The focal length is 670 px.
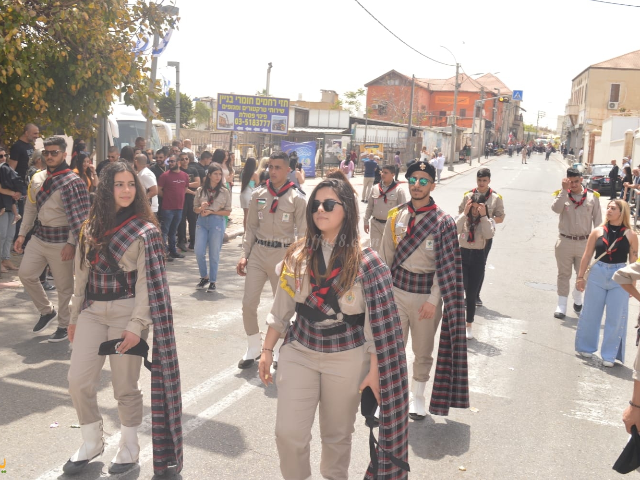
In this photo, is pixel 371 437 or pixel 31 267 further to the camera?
pixel 31 267

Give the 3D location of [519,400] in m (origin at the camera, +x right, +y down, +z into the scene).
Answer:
(1.78, 1.42, 6.00)

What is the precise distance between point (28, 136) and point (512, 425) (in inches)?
335

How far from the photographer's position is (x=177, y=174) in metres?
12.2

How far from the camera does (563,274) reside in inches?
367

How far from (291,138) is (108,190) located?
45.0 metres

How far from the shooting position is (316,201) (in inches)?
141

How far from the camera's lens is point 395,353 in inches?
136

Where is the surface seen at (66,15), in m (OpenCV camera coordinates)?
(-3.97, -3.52, 10.48)

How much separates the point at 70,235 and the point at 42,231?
0.36 m

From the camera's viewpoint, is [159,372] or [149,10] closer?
[159,372]

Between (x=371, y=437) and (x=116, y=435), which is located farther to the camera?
(x=116, y=435)

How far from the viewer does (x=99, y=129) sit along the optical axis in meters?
14.4

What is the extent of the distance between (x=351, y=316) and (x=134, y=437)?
1762 millimetres

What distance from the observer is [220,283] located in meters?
10.6

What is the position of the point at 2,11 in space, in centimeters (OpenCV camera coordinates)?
(-484, -349, 1018)

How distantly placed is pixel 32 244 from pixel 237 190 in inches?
801

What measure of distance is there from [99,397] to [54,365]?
3.34 feet

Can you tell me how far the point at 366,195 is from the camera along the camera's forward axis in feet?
78.2

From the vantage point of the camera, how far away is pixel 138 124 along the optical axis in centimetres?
2335

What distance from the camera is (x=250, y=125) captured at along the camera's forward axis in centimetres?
3049

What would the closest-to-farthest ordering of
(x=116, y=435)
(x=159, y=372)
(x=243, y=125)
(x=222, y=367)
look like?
(x=159, y=372), (x=116, y=435), (x=222, y=367), (x=243, y=125)

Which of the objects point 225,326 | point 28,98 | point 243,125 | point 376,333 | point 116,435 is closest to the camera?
point 376,333
